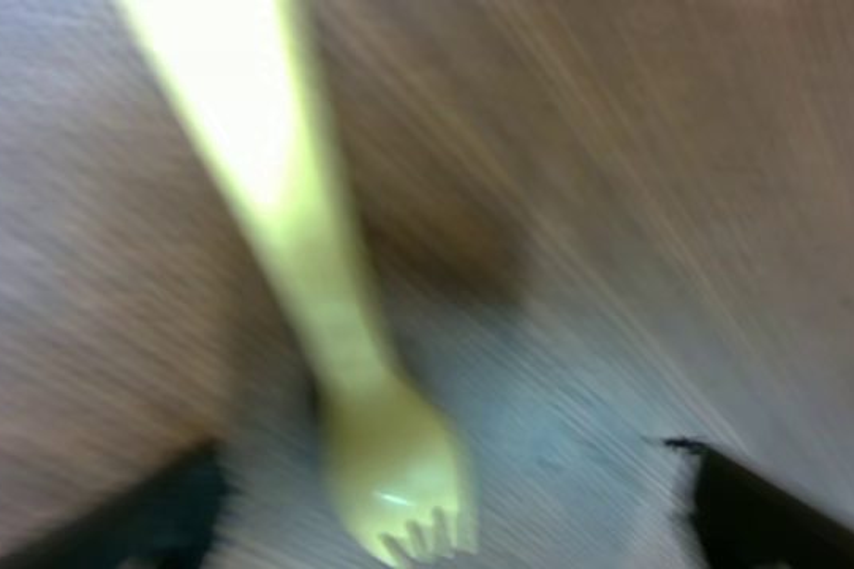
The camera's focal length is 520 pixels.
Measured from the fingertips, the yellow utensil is 0.079 m away.
